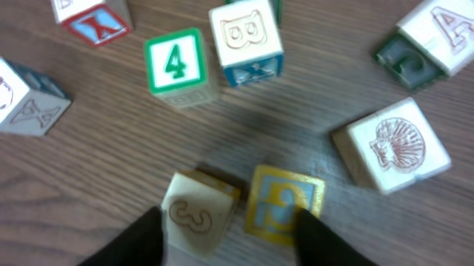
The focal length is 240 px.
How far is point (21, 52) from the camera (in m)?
0.170
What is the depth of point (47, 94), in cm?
13.9
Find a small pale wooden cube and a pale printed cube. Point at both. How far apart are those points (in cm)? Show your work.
Small pale wooden cube: pixel (201, 199), depth ≈ 10.5 cm
Pale printed cube: pixel (35, 102), depth ≈ 13.6 cm
Gap across the image ≈ 11.0 cm
Depth gap = 13.6 - 10.5 = 3.1 cm
Straight-line distance = sqrt(gap across the image^2 + depth gap^2) = sqrt(11.0^2 + 3.1^2) = 11.4 cm
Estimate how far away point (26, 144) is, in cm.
15.8
